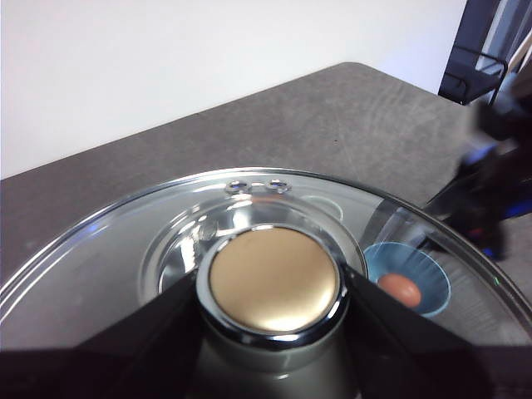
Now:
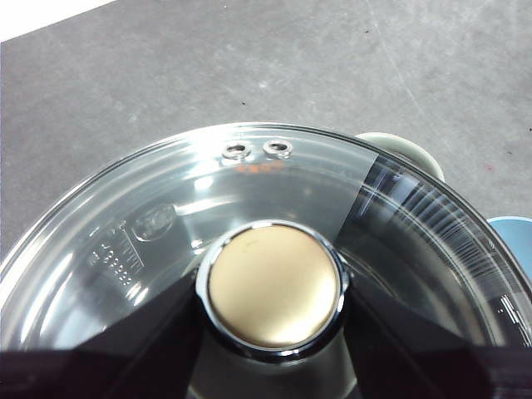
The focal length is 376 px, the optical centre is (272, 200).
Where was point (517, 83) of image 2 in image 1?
[429, 173]
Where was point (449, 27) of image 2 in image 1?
[390, 138]
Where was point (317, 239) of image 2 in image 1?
moved
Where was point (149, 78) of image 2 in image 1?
[197, 166]
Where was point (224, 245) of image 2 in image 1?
moved
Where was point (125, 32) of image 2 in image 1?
[183, 138]
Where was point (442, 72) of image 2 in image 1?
[381, 166]
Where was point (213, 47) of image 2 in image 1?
[237, 148]
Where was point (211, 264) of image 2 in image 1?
moved
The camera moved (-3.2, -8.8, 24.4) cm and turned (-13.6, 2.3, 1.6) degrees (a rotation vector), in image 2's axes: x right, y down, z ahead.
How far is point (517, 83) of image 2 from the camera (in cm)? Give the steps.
Same point in image 1: (429, 173)
Lens distortion: small
Without the rotation = (429, 173) rotated by (13.6, -2.3, -1.6) degrees = (416, 77)
Disparity in x = 416 - 517 = -101 px
Pixels from centre = 416 - 272 = 144 px
Depth = (focal length * move right - pixels from centre * move ahead) / disparity = (376 * (-3.2) - 144 * 24.4) / (-101) = (-1203.2 - 3513.6) / (-101) = -4716.8 / (-101) = 46.7 cm
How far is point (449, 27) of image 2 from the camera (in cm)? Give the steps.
Same point in image 1: (390, 138)
Lens distortion: small
Without the rotation = (390, 138) rotated by (13.6, -2.3, -1.6) degrees = (378, 39)
Disparity in x = 378 - 449 = -71 px
Pixels from centre = 378 - 272 = 106 px
Depth = (focal length * move right - pixels from centre * move ahead) / disparity = (376 * (-3.2) - 106 * 24.4) / (-71) = (-1203.2 - 2586.4) / (-71) = -3789.6 / (-71) = 53.4 cm
